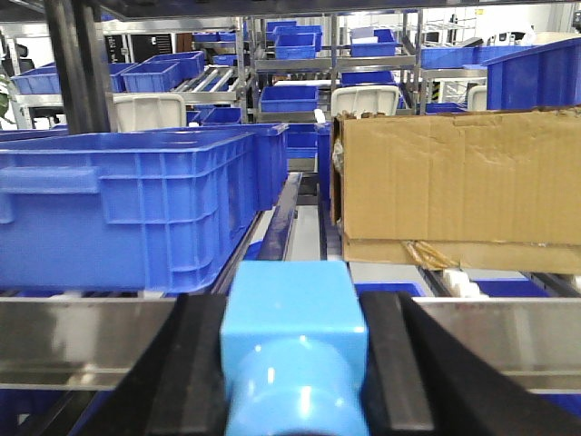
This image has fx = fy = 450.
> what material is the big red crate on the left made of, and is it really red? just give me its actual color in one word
Blue
> Estimate the camera's range to the point near [292, 309]. Give it in cm. No need to be exact. Number only.
10
> whats closer to the camera the brown cardboard box near [454, 191] or the spot at pixel [332, 341]
spot at pixel [332, 341]
> distance from camera to the spot at pixel [226, 371]? Give it in cm. No need to be exact. Number only.
9
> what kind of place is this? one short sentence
It looks like a warehouse or storage area with metal racks.
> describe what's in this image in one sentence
A blurry light blue object sits between dark gripper parts in the foreground, with a blue plastic crate and a cardboard box behind it and racks of more bins further back.
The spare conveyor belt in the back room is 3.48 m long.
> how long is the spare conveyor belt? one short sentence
The spare conveyor belt is 3.48 m long.
> By how much does the camera's distance to the spot at pixel [212, 232] exceed its distance to the spot at pixel [300, 290]? Give it in cm. No need to be exact. Number only.
42
